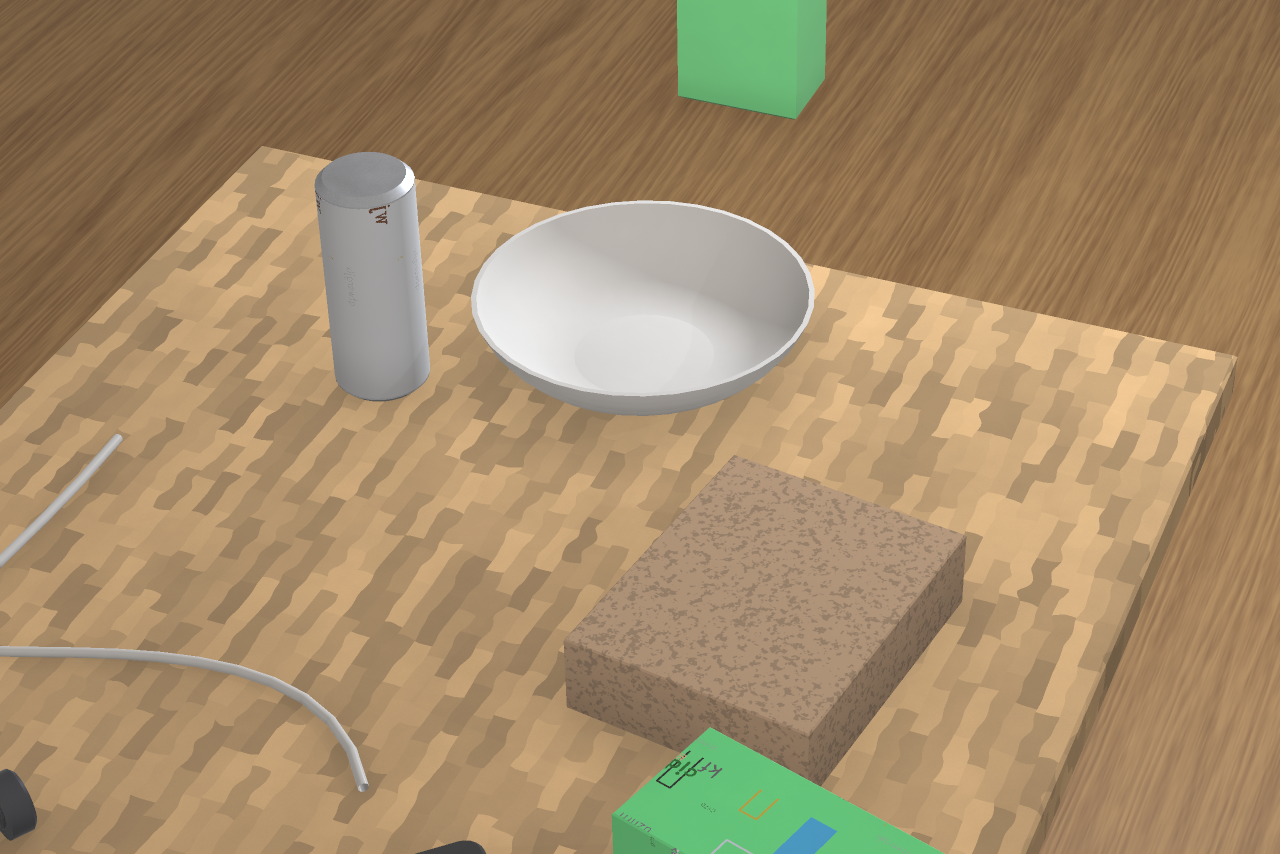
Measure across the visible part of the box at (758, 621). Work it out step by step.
Actual size ≈ 14.4 cm
Opposite edges: (624, 575), (906, 673)
Apparent size = √((906 - 624)² + (673 - 575)²) = 299 px
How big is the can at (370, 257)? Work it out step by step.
Actual size ≈ 13.9 cm
Opposite edges: (361, 152), (384, 400)
Apparent size = √((384 - 361)² + (400 - 152)²) = 249 px
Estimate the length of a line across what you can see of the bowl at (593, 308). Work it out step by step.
Actual size ≈ 18.8 cm
Opposite edges: (472, 308), (812, 308)
Apparent size = 812 - 472 = 340 px
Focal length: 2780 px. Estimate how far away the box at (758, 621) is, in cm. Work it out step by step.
Distance from the camera = focal length × actual size / apparent size = 2780 × 14.4 / 299 = 133.9 cm
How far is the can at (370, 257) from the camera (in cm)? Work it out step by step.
Distance from the camera = focal length × actual size / apparent size = 2780 × 13.9 / 249 = 155.2 cm
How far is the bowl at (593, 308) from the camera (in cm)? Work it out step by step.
Distance from the camera = focal length × actual size / apparent size = 2780 × 18.8 / 340 = 153.7 cm
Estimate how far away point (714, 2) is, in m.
2.928
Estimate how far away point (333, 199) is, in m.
1.461
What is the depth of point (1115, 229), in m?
2.798
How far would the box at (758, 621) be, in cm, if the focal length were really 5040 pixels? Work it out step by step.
Distance from the camera = focal length × actual size / apparent size = 5040 × 14.4 / 299 = 242.7 cm
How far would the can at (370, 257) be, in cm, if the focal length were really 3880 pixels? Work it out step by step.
Distance from the camera = focal length × actual size / apparent size = 3880 × 13.9 / 249 = 216.6 cm
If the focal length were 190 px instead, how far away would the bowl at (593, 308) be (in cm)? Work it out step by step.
Distance from the camera = focal length × actual size / apparent size = 190 × 18.8 / 340 = 10.5 cm
